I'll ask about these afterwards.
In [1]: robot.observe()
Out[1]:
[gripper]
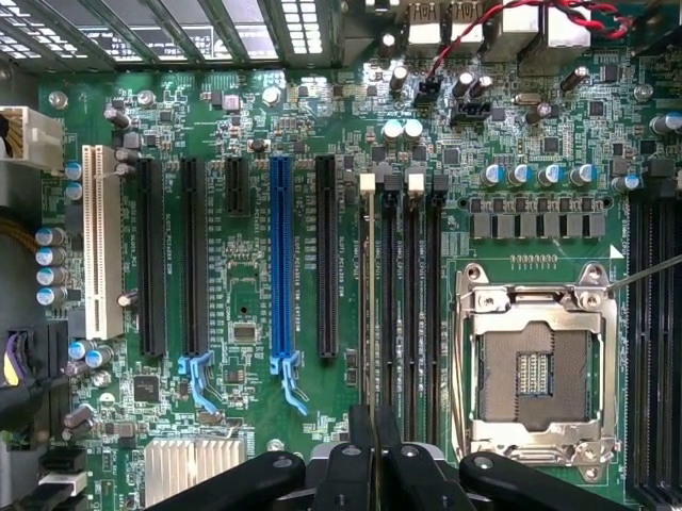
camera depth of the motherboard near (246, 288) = 19.7 centimeters
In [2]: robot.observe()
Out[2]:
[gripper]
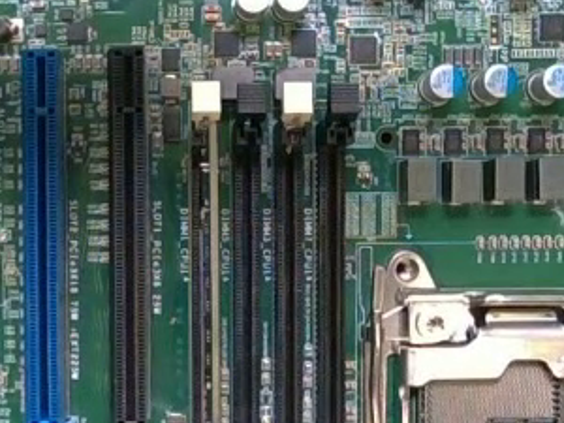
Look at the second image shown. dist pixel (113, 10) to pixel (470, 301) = 11.3 centimeters
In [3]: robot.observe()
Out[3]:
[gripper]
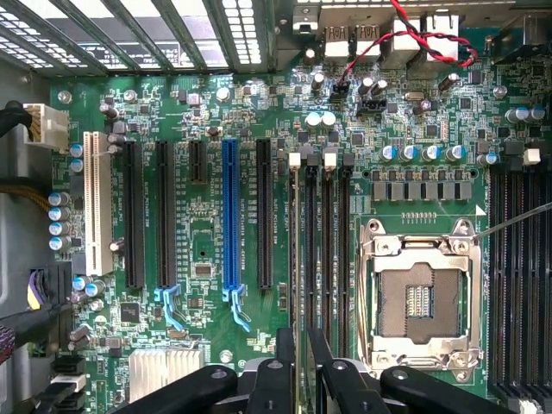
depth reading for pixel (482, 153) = 21.0 centimeters
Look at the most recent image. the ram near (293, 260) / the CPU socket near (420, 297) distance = 8.3 centimeters
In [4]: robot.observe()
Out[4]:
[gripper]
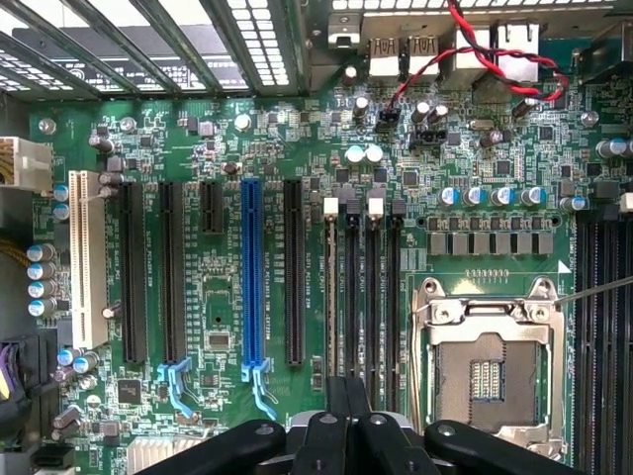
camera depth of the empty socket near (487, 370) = 19.4 centimeters
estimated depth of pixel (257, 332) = 19.1 centimeters
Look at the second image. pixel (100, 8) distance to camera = 18.0 centimeters
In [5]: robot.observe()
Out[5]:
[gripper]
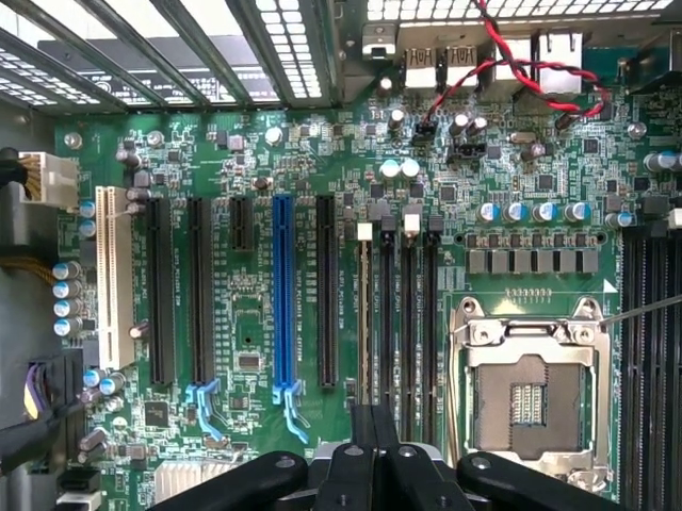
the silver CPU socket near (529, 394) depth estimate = 20.1 centimeters
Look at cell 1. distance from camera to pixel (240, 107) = 19.6 centimeters
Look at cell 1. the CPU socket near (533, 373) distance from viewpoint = 19.4 centimeters
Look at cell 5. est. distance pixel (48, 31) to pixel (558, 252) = 21.6 centimeters
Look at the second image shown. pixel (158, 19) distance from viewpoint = 18.2 centimeters
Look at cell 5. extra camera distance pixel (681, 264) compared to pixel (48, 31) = 5.9 centimeters
